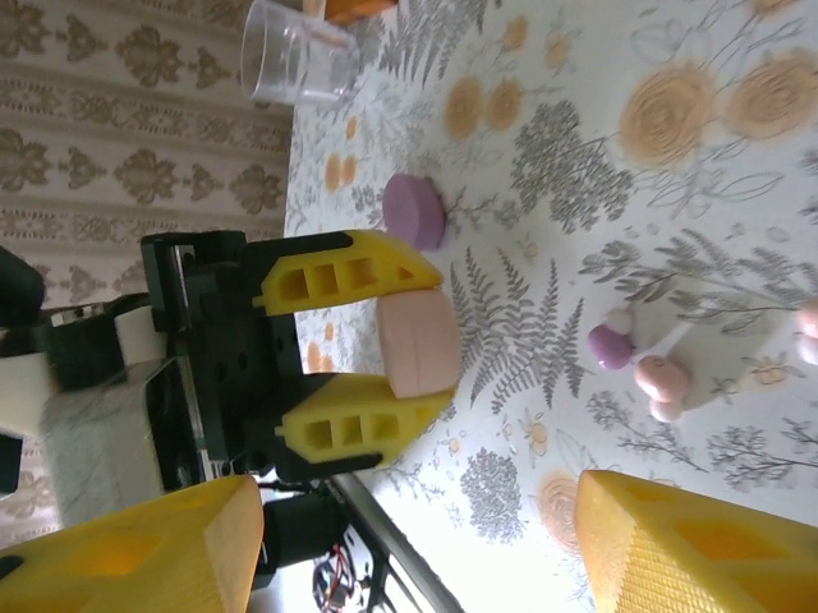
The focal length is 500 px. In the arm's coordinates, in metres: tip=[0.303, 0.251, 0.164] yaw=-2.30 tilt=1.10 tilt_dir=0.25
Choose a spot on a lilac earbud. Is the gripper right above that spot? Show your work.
Lilac earbud: pixel (611, 342)
Where the gripper would land: (787, 421)
Error right in the image ≈ -0.061 m
Error up in the image ≈ 0.030 m
Image right, in the arm's axes = (cos(yaw), sin(yaw)) = (cos(-2.30), sin(-2.30)) = (-0.666, -0.746)
Image up, in the arm's axes = (-sin(yaw), cos(yaw)) = (0.746, -0.666)
Move = error right · image right + error up · image up = -0.061 · (-0.666, -0.746) + 0.030 · (0.746, -0.666) = (0.063, 0.026) m
New position = tip + move = (0.303, 0.251) + (0.063, 0.026) = (0.366, 0.277) m
Length of the move = √(0.063² + 0.026²) = 0.068 m
Lined up (within 0.02 m)? 0.068 ≥ 0.02, so no
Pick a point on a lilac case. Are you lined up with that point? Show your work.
Lilac case: pixel (416, 211)
Where the gripper would land: (787, 421)
Error right in the image ≈ -0.194 m
Error up in the image ≈ 0.119 m
Image right, in the arm's axes = (cos(yaw), sin(yaw)) = (cos(-2.30), sin(-2.30)) = (-0.666, -0.746)
Image up, in the arm's axes = (-sin(yaw), cos(yaw)) = (0.746, -0.666)
Move = error right · image right + error up · image up = -0.194 · (-0.666, -0.746) + 0.119 · (0.746, -0.666) = (0.218, 0.065) m
New position = tip + move = (0.303, 0.251) + (0.218, 0.065) = (0.521, 0.316) m
Length of the move = √(0.218² + 0.065²) = 0.227 m
Lined up (within 0.02 m)? 0.227 ≥ 0.02, so no
